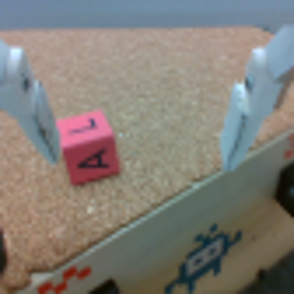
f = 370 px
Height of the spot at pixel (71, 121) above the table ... 35 mm
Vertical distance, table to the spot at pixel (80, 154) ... 26 mm
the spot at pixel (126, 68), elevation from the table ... 0 mm
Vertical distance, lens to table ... 185 mm
